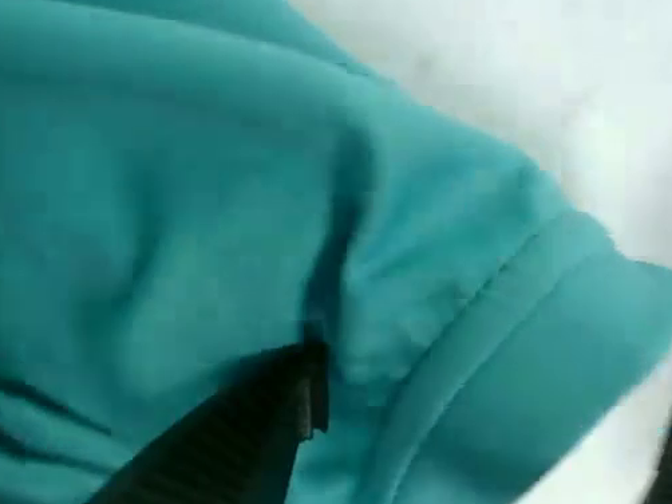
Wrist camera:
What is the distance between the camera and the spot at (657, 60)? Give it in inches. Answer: Roughly 4.7 in from the viewpoint.
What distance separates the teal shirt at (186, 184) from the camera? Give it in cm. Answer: Close to 12.1 cm.
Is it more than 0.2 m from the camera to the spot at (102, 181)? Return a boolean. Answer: false
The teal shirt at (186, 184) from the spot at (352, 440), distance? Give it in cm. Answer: Best guess: 6.4 cm.
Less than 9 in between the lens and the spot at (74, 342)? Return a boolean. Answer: true
